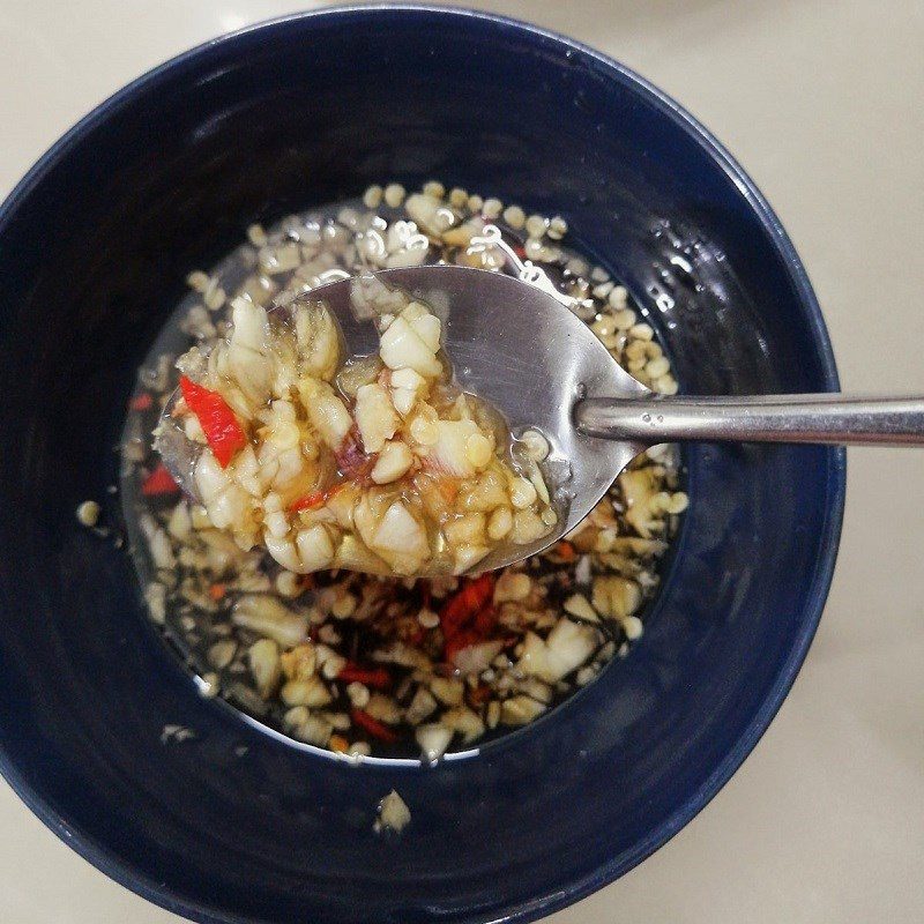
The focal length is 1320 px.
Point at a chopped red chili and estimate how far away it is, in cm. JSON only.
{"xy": [215, 420], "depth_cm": 17.1}
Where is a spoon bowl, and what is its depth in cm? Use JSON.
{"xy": [497, 370], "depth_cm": 17.9}
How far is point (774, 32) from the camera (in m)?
0.202
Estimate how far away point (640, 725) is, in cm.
18.2
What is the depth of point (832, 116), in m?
0.202
